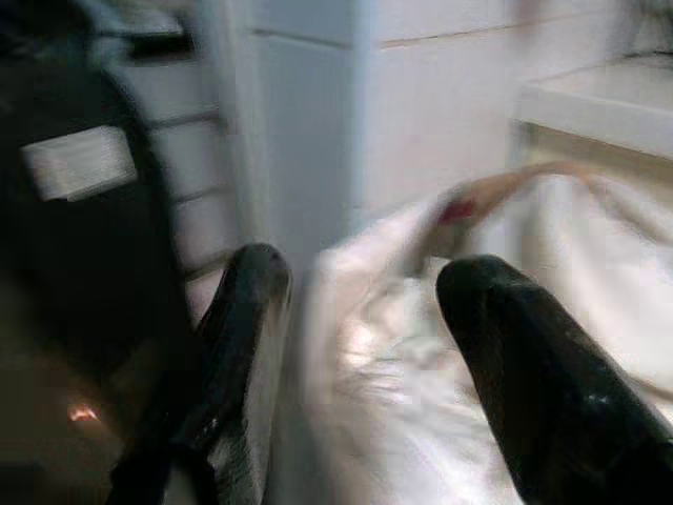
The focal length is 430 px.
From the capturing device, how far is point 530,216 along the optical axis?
0.741ft

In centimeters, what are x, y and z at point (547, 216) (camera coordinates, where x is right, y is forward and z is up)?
(11.1, 22.0, 1.6)

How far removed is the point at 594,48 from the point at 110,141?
485mm

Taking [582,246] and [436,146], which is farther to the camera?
[436,146]

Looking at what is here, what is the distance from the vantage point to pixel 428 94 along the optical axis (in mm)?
307

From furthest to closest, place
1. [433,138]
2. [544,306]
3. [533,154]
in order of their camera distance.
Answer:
[533,154], [433,138], [544,306]

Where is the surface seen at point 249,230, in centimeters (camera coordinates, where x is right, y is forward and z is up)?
(-8.7, 43.4, 1.6)

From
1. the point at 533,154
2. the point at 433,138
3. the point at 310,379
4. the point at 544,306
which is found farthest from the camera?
the point at 533,154

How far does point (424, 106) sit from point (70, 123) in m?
0.29

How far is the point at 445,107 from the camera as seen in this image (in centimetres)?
32.7

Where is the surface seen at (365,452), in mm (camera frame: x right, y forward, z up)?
(13, 181, -89)

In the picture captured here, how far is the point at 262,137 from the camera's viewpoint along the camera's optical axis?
366 mm

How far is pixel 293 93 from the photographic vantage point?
0.32 metres

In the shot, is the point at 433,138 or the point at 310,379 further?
the point at 433,138

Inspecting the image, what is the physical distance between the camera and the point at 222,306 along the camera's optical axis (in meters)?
0.07

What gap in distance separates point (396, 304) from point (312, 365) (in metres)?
0.09

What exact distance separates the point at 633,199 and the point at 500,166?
0.17 meters

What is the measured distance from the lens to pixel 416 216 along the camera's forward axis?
0.29 meters

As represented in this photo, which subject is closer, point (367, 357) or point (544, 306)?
point (544, 306)

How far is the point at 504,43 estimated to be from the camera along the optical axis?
0.34 metres

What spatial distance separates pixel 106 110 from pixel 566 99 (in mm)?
405

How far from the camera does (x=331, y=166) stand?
0.32 m

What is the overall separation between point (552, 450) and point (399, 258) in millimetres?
224
